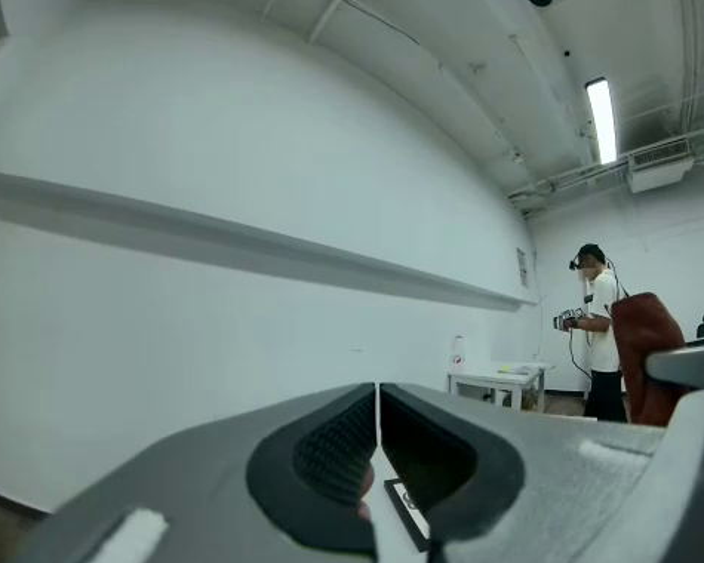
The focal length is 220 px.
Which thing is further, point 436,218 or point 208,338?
point 436,218

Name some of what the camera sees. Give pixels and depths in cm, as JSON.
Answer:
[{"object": "ledge", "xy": [224, 239], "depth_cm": 89.9}]

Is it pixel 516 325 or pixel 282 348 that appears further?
pixel 516 325

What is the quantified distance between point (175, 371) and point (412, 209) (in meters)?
1.49

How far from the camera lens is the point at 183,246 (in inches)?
31.69

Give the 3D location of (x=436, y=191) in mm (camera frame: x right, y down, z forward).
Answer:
(647, -697, 1572)

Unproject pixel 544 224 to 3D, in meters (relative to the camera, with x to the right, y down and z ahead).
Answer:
(3.089, -0.907, 2.785)

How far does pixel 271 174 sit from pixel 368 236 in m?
0.55

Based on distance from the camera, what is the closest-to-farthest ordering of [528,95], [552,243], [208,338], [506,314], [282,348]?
[208,338]
[282,348]
[528,95]
[506,314]
[552,243]

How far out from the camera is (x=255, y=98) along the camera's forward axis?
34.79 inches

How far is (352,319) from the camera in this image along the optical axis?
118.8 centimetres

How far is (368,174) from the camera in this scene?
1.21 metres

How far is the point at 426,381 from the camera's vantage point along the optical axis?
1418 mm

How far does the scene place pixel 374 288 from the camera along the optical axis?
4.263ft

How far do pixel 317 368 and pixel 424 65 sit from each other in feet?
7.37

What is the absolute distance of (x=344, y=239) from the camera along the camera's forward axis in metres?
1.05

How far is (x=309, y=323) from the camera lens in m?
1.06

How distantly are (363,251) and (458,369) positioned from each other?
121.4cm
